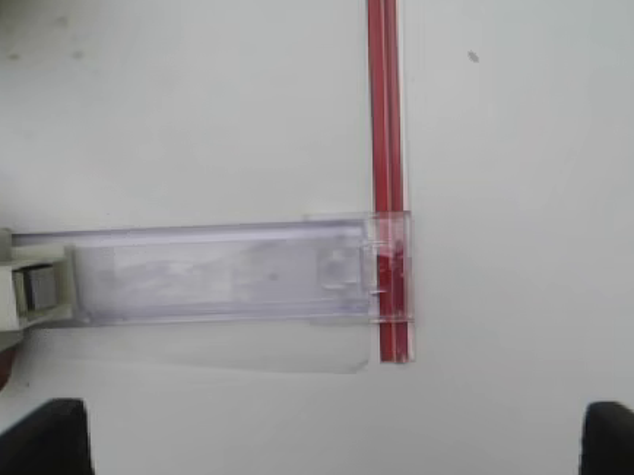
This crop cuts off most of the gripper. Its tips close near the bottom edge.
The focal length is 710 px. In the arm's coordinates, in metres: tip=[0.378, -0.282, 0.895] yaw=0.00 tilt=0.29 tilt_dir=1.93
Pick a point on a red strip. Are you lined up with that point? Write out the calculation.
Red strip: pixel (386, 171)
Going straight down, the gripper lands at: (372, 312)
Gap right in the image ≈ 0.004 m
Gap up in the image ≈ 0.050 m
Image right, in the arm's axes = (cos(yaw), sin(yaw)) = (cos(0.00), sin(0.00)) = (1.000, 0.000)
Image up, in the arm's axes = (-sin(yaw), cos(yaw)) = (0.000, 1.000)
Move = gap right * image right + gap up * image up = 0.004 * (1.000, 0.000) + 0.050 * (0.000, 1.000) = (0.004, 0.050) m
Goal = tip + move = (0.378, -0.282) + (0.004, 0.050) = (0.382, -0.232) m
Length of the move = sqrt(0.004^2 + 0.050^2) = 0.050 m
Lined up (within 0.02 m)? 0.050 >= 0.02, so no
